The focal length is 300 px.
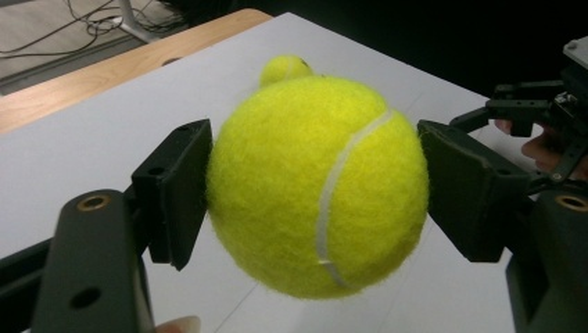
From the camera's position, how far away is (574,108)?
0.262 m

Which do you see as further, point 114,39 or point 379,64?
point 114,39

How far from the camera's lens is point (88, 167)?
29.1 cm

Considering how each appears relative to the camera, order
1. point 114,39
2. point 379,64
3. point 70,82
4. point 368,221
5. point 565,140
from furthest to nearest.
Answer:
point 114,39 > point 379,64 > point 70,82 > point 565,140 > point 368,221

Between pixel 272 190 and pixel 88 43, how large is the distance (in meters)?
2.146

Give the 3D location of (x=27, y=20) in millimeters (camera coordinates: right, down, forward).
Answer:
(-1618, -889, 1818)

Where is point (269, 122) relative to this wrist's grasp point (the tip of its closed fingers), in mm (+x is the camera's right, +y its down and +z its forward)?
(-10, -5, -42)

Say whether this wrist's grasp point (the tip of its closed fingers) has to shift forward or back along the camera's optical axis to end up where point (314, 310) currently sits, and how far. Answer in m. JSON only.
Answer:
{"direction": "forward", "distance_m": 0.118}

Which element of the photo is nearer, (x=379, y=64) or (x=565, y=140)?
(x=565, y=140)

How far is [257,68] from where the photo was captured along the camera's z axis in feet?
1.437

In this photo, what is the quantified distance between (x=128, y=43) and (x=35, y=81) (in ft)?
1.712

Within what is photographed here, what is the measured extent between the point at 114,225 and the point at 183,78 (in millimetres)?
381

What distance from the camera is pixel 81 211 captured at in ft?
0.218

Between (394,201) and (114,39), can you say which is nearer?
(394,201)

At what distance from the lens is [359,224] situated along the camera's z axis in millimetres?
62

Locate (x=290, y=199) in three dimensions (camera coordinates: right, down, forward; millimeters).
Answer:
(-1, 6, 60)

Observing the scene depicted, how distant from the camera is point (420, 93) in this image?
443 mm

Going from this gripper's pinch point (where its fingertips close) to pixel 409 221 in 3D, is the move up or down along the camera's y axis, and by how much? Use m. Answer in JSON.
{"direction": "down", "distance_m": 0.017}

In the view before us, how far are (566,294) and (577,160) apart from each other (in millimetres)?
265

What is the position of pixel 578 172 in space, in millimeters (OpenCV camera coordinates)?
(243, 5, 254)

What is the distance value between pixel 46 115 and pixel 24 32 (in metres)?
2.016

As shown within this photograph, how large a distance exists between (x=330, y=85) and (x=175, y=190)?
0.149 ft

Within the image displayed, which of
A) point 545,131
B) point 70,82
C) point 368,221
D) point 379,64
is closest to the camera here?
point 368,221

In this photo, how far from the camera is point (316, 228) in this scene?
2.40 inches

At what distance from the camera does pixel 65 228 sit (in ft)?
0.202

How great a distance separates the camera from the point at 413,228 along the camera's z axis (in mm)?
71

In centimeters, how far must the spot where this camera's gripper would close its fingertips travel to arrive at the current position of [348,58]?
42.6
